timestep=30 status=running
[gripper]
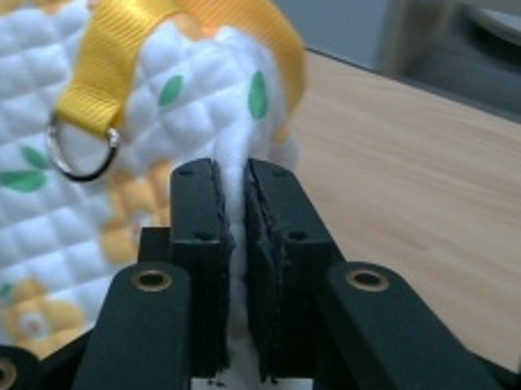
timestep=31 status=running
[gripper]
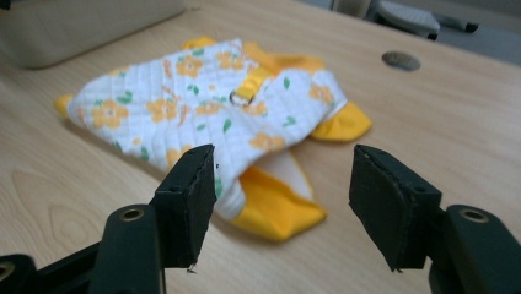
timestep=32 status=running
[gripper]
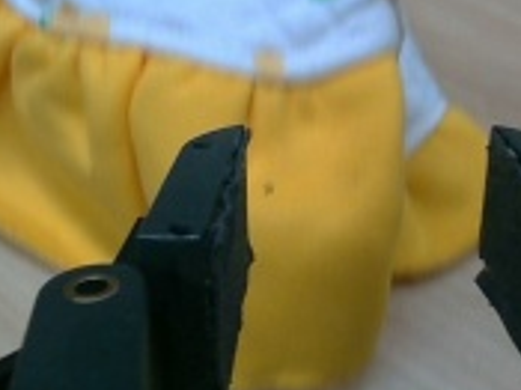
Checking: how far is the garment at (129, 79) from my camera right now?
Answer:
Approx. 6.1 inches
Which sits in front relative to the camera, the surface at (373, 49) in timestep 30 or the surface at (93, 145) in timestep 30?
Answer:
The surface at (93, 145) in timestep 30
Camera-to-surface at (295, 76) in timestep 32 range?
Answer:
Approx. 5.7 inches
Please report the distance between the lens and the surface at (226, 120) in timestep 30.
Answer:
Approx. 4.5 inches
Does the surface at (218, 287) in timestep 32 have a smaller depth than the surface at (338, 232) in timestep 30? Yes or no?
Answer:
Yes
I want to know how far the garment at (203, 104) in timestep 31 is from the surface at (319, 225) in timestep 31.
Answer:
Approx. 5.5 inches
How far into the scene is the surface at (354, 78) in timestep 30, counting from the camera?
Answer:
Approx. 19.8 inches
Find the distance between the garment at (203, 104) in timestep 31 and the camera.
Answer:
Approx. 9.2 inches
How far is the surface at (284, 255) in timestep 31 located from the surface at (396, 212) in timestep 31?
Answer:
Approx. 4.8 inches
